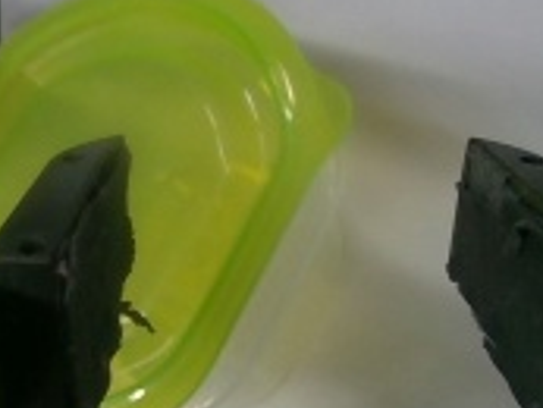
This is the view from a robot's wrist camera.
So how far is the spot at 227,95 from the spot at 472,117 in millimeters?
70
From where the camera sits, does the spot at 525,105 lie nearer than the spot at 51,368? True or false?
False.
Depth reading at the spot at 296,280 in millimeters?
177
